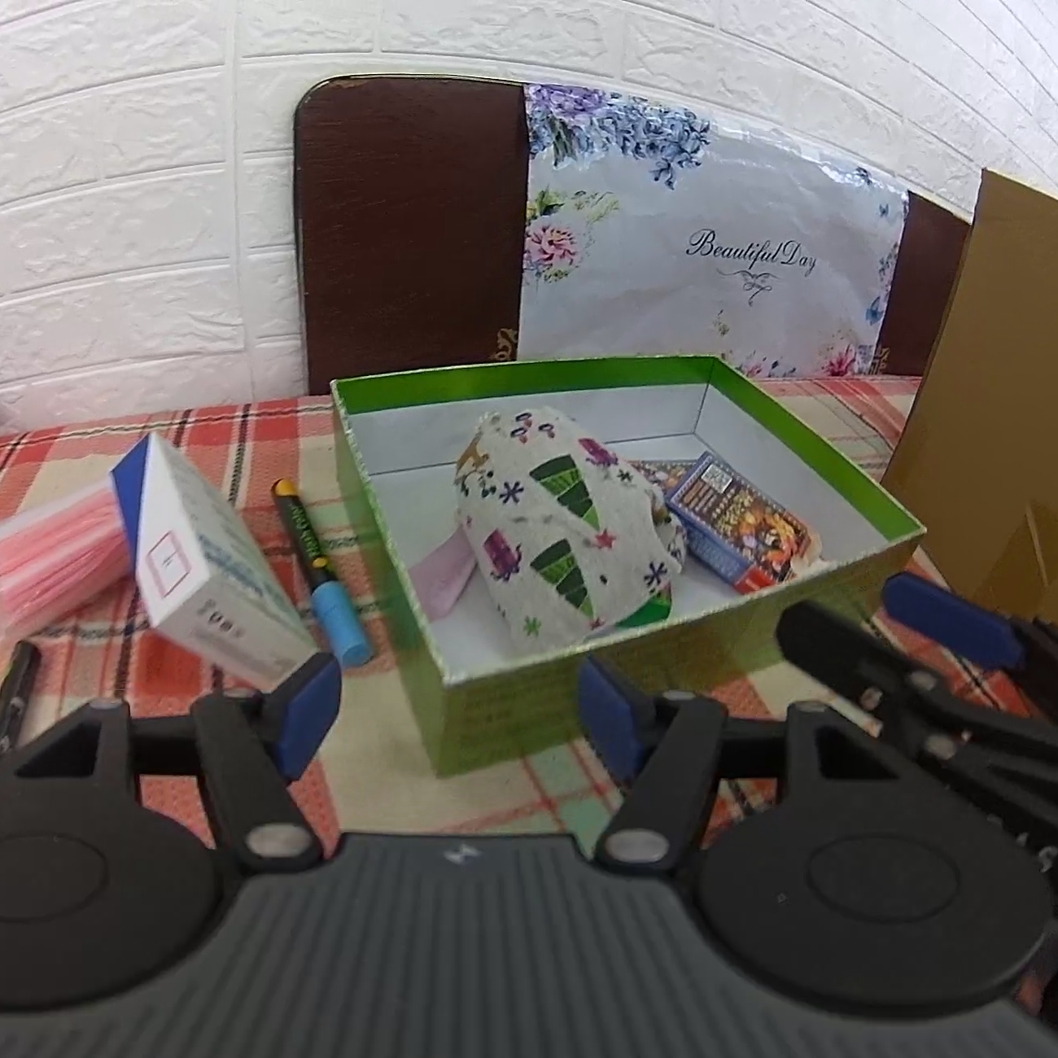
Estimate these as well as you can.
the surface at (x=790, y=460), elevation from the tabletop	4.6 centimetres.
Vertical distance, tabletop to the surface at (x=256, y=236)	12.6 centimetres.
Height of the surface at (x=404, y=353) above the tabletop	2.8 centimetres.
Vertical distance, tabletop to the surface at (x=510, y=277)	9.3 centimetres.
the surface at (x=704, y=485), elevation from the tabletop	4.3 centimetres.
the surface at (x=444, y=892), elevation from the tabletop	15.6 centimetres.
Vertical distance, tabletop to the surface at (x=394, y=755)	0.0 centimetres.
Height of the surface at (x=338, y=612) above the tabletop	1.5 centimetres.
